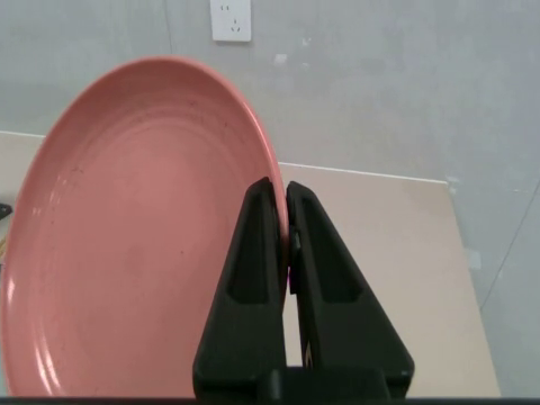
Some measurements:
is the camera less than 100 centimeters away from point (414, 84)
yes

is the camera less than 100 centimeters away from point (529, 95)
yes

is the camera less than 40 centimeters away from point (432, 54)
no

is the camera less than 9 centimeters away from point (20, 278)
no

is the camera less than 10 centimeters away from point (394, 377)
yes

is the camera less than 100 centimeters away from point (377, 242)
yes

